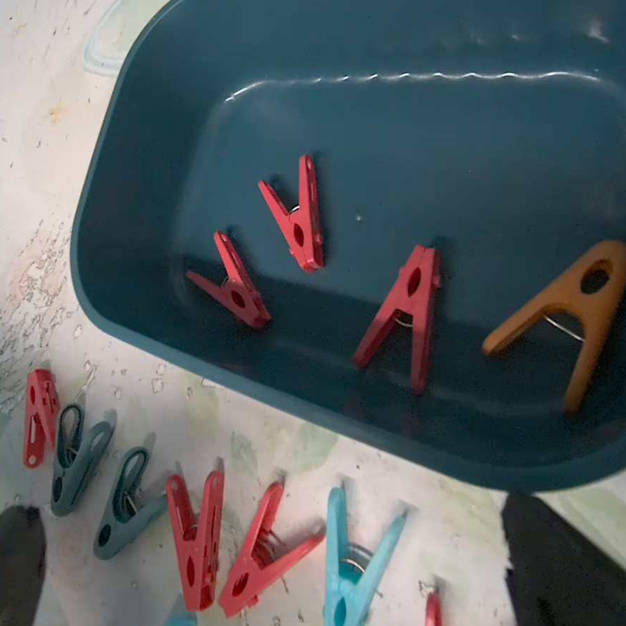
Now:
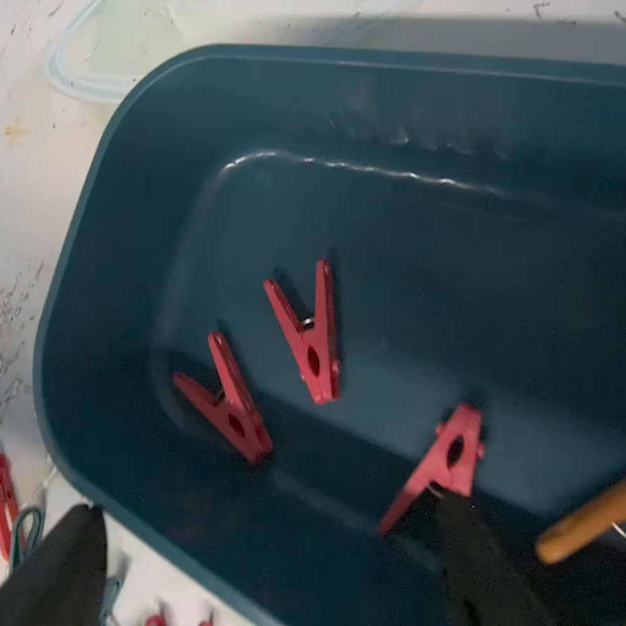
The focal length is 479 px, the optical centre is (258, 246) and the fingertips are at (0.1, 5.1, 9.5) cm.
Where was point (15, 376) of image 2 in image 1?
[60, 305]
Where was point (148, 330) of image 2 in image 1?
[166, 243]
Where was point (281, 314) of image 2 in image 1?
[272, 204]
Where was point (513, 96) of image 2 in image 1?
out of view
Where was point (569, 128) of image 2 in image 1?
out of view
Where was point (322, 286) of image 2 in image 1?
[304, 176]
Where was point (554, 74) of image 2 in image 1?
out of view
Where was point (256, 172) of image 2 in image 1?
[252, 102]
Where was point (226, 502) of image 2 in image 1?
[234, 364]
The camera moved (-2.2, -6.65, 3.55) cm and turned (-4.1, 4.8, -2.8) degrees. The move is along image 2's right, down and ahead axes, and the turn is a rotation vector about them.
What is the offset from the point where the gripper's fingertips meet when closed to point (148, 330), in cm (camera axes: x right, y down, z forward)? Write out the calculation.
In image 1: (166, 243)
Lens distortion: small
Without the rotation = (166, 243) rotated by (4.1, -4.8, 2.8) degrees = (124, 203)
Shift in y = 203 − 330 = -127 px
Pixels from centre = 203 − 246 = -43 px
Depth = (focal length × move down − pixels from centre × move ahead) ÷ shift = (479 × (-6.65) − (-43) × 3.55) ÷ (-127) = (-3185.35 − (-152.65)) ÷ (-127) = -3032.7 ÷ (-127) = 23.9 cm
Right of the camera ≈ -5.5 cm
Down from the camera ≈ 3.9 cm
Offset = (right, down, depth) − fingertips = (-5.5, 3.9, 23.9) − (0.1, 5.1, 9.5) = (-5.6, -1.2, 14.4) cm
Would the fingertips close on that exact spot? no
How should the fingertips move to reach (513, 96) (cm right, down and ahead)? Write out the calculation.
In image 1: out of view, so can't triangulate
Depth by eye ≈ 14.7 cm
Right of the camera ≈ 7.8 cm
Down from the camera ≈ -4.3 cm
Offset = (right, down, depth) − fingertips = (7.8, -4.3, 14.7) − (0.1, 5.1, 9.5) = (7.7, -9.4, 5.2) cm
Would the fingertips close on that exact spot? no
